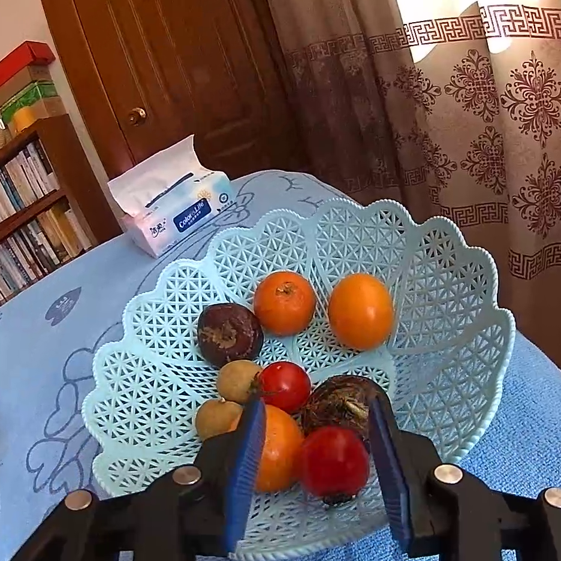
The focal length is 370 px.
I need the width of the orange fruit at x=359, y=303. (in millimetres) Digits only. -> 36
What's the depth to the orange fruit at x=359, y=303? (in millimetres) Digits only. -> 193
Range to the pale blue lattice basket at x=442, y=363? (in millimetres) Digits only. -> 168
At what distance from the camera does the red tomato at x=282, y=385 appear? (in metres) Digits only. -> 0.177
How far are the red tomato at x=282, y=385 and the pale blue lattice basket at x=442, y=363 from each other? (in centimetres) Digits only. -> 7.8
